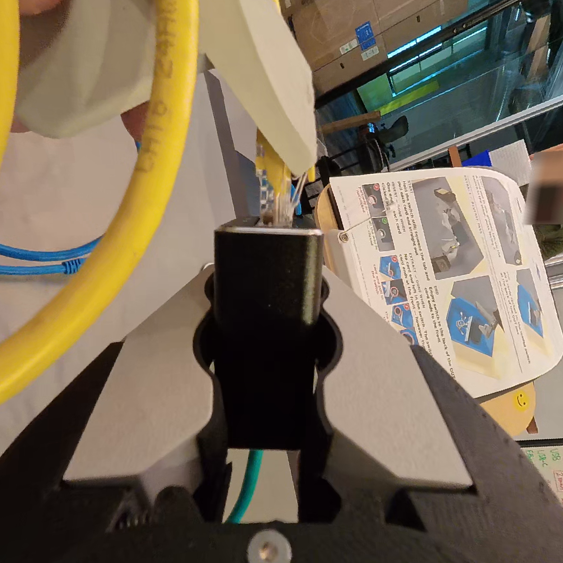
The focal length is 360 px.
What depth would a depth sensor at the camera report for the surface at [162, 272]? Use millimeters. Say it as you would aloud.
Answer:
three hundred eighty-eight millimetres
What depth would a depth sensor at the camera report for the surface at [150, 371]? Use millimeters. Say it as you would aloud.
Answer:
eighty-one millimetres
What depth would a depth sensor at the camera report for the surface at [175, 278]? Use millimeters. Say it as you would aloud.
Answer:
four hundred four millimetres
